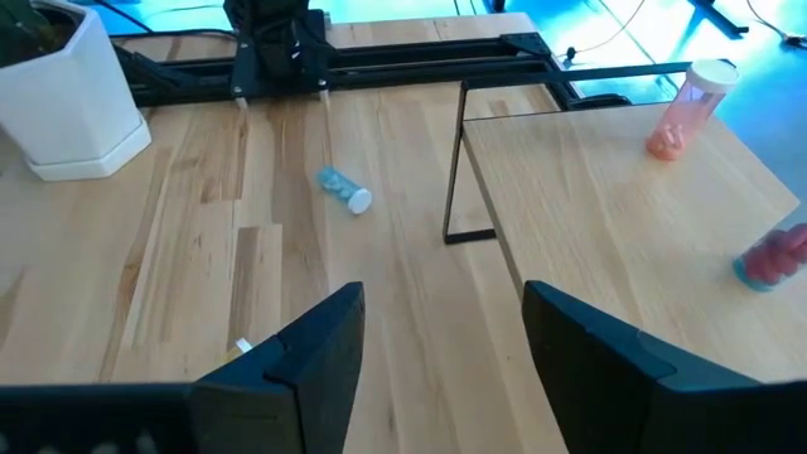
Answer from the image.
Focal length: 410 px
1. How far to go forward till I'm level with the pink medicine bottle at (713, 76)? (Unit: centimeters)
15.5
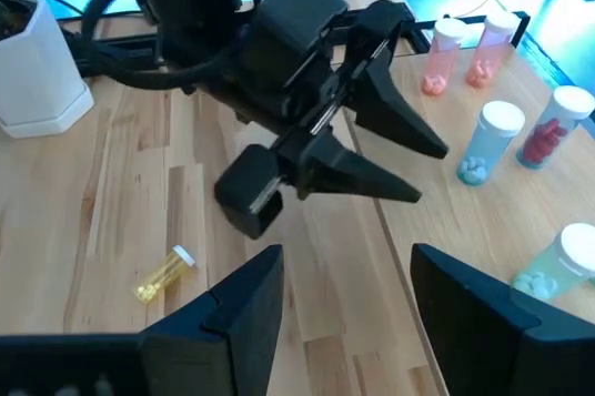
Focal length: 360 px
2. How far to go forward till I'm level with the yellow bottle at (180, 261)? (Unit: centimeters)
23.3
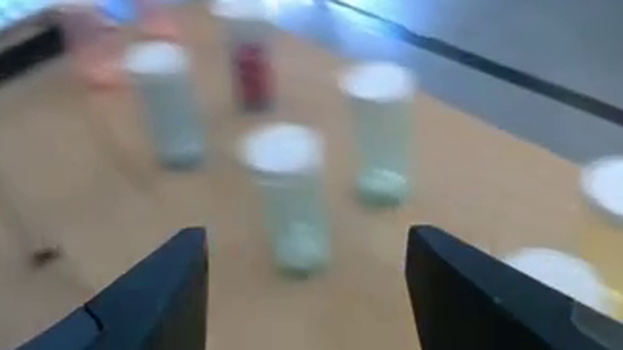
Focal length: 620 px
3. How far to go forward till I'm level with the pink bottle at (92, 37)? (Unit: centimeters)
27.1
